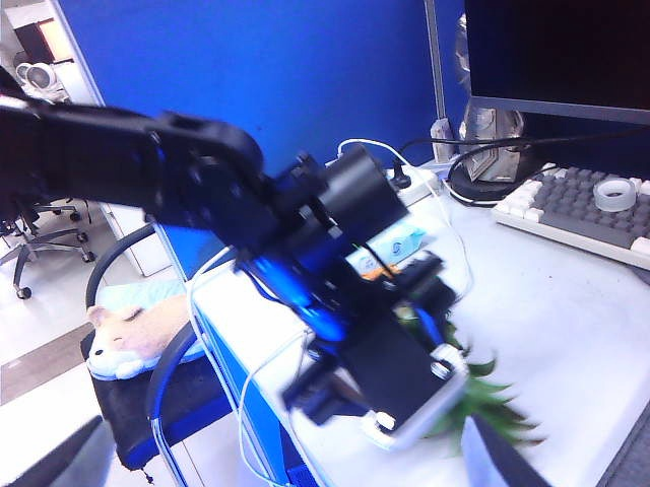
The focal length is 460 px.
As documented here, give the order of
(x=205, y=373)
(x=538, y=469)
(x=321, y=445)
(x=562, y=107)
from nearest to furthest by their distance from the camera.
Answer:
(x=538, y=469)
(x=321, y=445)
(x=562, y=107)
(x=205, y=373)

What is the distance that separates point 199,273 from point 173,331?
0.34 meters

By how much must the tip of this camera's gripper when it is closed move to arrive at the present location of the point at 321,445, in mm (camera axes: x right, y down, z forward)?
(0, 161, 355)

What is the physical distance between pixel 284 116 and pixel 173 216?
21.54 inches

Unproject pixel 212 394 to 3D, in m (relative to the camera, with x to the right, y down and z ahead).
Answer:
(-0.254, 0.327, 0.996)

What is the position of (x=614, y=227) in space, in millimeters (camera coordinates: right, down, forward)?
(358, -18, 585)

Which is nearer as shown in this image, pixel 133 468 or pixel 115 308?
pixel 133 468

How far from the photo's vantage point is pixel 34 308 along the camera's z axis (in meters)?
2.47

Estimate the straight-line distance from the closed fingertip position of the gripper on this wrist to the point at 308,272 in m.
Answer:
0.20

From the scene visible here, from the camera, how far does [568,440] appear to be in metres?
0.40

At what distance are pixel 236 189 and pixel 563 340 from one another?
1.343ft

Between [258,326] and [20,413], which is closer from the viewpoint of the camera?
[258,326]

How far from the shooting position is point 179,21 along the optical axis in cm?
65.0

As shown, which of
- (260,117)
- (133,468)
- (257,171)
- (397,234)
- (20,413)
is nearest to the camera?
(257,171)

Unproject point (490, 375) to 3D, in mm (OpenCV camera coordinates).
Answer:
(165, 139, 480)

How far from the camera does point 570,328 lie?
51.4 cm

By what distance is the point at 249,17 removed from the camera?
701mm

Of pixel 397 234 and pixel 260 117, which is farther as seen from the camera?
pixel 260 117

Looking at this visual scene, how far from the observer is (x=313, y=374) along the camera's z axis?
358 millimetres

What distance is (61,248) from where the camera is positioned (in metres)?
2.92

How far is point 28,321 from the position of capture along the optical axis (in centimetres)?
236.1

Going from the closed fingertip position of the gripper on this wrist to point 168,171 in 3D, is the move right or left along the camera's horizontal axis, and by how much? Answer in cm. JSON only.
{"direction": "left", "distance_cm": 8.3}

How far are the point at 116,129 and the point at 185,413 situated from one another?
84.8 centimetres

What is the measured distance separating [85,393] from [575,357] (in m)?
1.86

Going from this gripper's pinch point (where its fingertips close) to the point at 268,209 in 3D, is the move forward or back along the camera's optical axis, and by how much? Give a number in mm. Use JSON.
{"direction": "forward", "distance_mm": 178}

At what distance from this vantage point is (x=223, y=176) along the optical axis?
0.26m

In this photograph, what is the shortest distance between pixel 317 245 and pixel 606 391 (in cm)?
33.7
